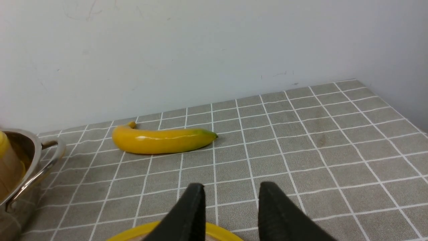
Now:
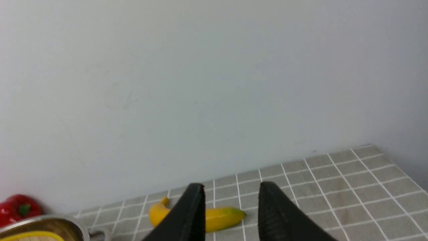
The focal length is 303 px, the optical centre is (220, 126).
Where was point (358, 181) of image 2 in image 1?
[338, 110]
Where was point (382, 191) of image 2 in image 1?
[362, 119]
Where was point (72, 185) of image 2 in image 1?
[28, 104]
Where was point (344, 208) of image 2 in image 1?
[321, 132]
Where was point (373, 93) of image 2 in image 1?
[364, 19]
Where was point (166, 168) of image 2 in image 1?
[134, 92]
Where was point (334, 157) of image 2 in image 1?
[316, 89]
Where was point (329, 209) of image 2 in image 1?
[305, 134]
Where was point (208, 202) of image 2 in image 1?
[178, 127]
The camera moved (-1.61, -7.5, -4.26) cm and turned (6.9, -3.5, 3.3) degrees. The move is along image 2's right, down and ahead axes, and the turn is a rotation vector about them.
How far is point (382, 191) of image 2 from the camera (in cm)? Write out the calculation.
In image 1: (362, 119)
Lens distortion: small
Corrected for the turn = (362, 119) rotated by (-6.9, 3.5, -3.3) degrees = (386, 147)
Parallax in y = 147 - 191 = -44 px
Pixels from centre = 147 - 126 = 21 px
Depth = (focal length * move down - pixels from centre * move ahead) / parallax = (303 * (-7.5) - 21 * (-4.26)) / (-44) = (-2272.5 - (-89.46)) / (-44) = -2183.04 / (-44) = 49.6 cm
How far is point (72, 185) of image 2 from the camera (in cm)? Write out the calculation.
In image 1: (28, 104)
Lens distortion: small
Corrected for the turn = (28, 104) rotated by (-6.9, 3.5, -3.3) degrees = (53, 151)
Parallax in y = 151 - 185 = -34 px
Pixels from centre = 151 - 126 = 25 px
Depth = (focal length * move down - pixels from centre * move ahead) / parallax = (303 * (-7.5) - 25 * (-4.26)) / (-34) = (-2272.5 - (-106.5)) / (-34) = -2166 / (-34) = 63.7 cm
